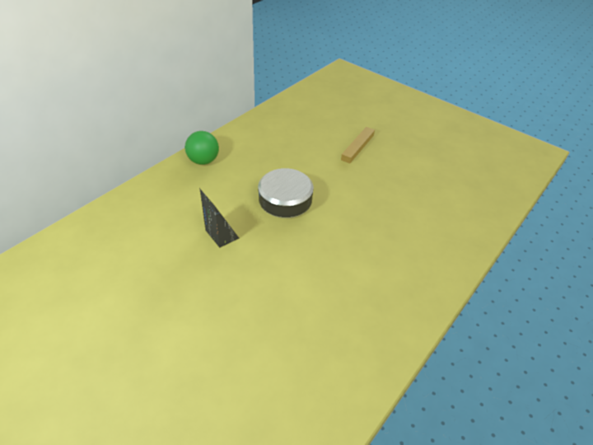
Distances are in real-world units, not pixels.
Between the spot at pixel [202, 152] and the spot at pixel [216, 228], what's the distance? 17.3 centimetres
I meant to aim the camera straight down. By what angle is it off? 45°
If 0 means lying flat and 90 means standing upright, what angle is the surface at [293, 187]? 0°
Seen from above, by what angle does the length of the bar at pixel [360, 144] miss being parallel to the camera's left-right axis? 59°
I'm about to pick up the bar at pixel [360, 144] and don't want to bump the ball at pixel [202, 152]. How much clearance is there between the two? 21.0 centimetres
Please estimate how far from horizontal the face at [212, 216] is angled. 90°
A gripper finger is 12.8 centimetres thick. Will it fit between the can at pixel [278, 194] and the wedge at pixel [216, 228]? no
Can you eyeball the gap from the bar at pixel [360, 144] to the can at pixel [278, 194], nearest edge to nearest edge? 10.3 centimetres
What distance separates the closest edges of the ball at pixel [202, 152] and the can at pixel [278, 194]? 9.9 centimetres
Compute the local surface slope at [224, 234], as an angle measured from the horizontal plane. 90°
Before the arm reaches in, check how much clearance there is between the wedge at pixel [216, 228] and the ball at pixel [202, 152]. 12.6 centimetres
